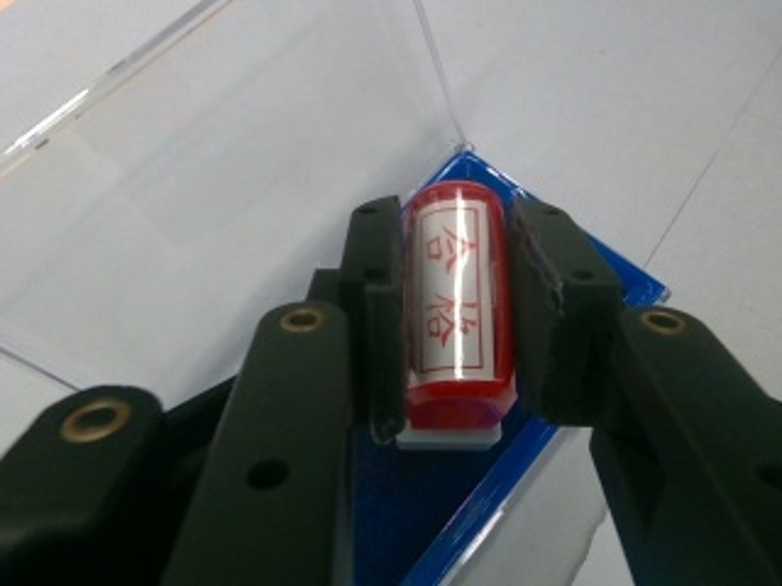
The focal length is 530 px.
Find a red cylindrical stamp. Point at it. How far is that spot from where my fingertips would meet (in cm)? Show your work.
Where the fingertips would meet: pixel (441, 270), depth ≈ 10.8 cm
Red cylindrical stamp: pixel (458, 301), depth ≈ 10.3 cm
Ahead = object depth - fingertip depth = 10.3 - 10.8 = -0.5 cm
Right of the fingertips ≈ 0.3 cm
Down from the fingertips ≈ 0.6 cm
Total distance = sqrt(ahead^2 + right^2 + down^2) = sqrt((-0.5)^2 + 0.3^2 + 0.6^2) = 0.8 cm
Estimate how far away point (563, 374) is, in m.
0.088
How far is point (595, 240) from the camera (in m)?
0.178
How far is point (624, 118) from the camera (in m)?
0.209
